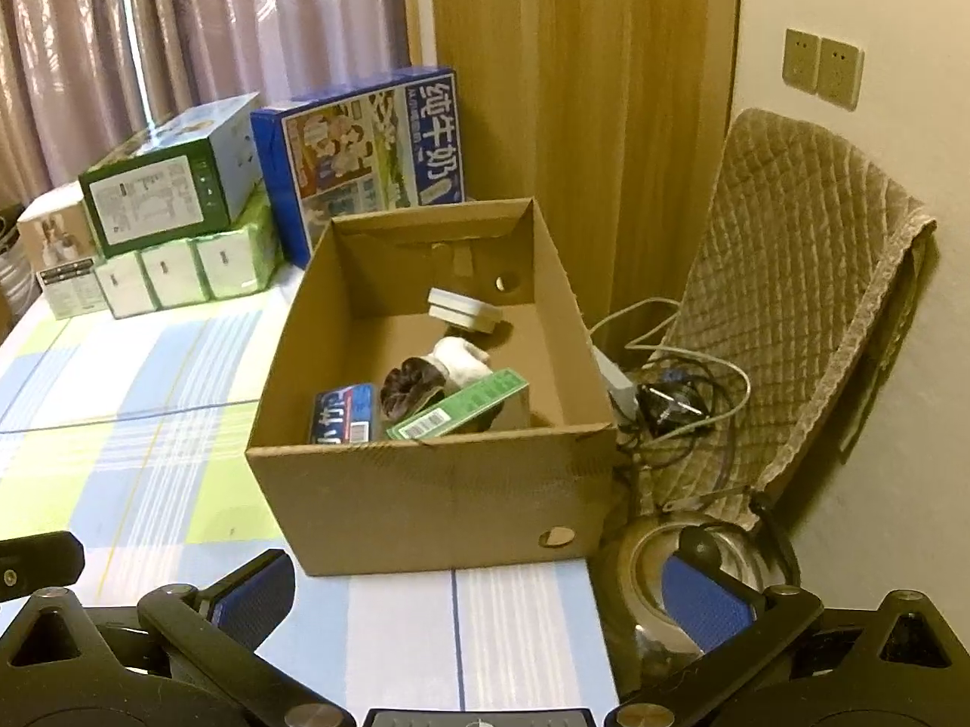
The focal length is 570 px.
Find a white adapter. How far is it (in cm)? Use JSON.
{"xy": [462, 309], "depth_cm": 54.5}
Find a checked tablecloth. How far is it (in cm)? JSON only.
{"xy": [126, 426], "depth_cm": 52.9}
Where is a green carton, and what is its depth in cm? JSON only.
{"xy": [458, 405], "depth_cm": 43.3}
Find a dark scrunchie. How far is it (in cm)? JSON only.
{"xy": [409, 381], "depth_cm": 45.3}
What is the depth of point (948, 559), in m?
0.495
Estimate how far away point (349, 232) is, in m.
0.551
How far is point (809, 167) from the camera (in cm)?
60.5
